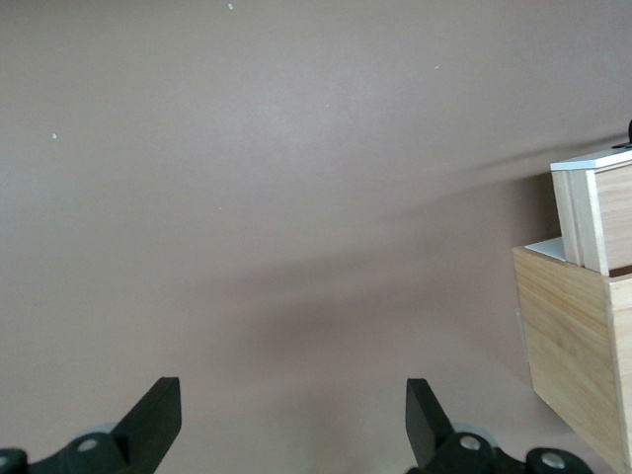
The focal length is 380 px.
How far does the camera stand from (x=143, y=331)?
617 millimetres

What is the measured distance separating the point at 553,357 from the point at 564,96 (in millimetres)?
386

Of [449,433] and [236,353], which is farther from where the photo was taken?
[236,353]

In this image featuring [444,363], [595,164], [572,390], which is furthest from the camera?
[444,363]

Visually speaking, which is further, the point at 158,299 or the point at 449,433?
the point at 158,299

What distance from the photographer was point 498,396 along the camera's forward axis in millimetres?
647

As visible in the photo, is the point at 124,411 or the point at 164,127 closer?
the point at 164,127

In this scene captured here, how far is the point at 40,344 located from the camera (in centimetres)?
61.8

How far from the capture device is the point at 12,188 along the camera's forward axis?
57.3 cm

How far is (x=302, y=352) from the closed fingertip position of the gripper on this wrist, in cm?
47.9

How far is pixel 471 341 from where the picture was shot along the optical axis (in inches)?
24.78

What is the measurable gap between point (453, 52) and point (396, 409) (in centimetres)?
57.0

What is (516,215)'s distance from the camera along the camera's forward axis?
59.2 centimetres

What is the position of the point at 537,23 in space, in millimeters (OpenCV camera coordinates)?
(312, -312, 542)

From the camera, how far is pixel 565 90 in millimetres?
560

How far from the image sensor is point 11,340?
616 millimetres

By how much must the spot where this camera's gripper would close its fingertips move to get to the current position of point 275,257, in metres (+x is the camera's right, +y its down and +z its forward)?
(-0.058, -0.037, 0.434)

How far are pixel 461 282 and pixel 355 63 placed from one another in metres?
0.37

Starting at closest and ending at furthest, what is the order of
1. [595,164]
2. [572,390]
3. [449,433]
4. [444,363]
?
[449,433], [595,164], [572,390], [444,363]

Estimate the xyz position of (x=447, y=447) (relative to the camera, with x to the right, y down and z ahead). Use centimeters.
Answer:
(3.6, 5.8, 10.7)

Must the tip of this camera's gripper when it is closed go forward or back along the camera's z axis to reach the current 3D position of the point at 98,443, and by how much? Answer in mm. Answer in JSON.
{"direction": "back", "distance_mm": 60}

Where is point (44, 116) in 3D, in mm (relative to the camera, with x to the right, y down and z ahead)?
(-401, -183, 555)

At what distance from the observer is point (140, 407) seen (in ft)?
0.41

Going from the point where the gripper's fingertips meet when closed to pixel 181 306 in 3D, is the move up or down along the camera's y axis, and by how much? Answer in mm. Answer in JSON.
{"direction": "down", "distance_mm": 42}

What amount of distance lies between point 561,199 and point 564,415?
1.080 ft

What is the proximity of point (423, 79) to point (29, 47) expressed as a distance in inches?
22.18

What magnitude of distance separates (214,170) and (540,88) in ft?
1.63
